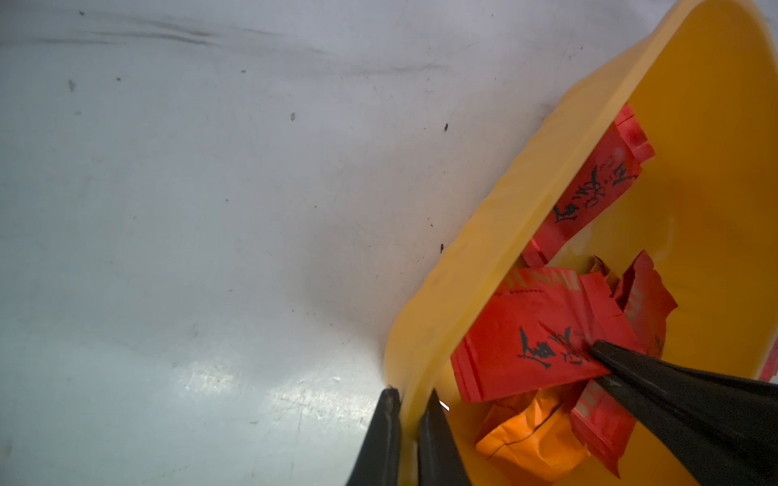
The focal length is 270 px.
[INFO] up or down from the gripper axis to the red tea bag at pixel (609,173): up
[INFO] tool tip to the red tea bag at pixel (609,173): 12.4 centimeters
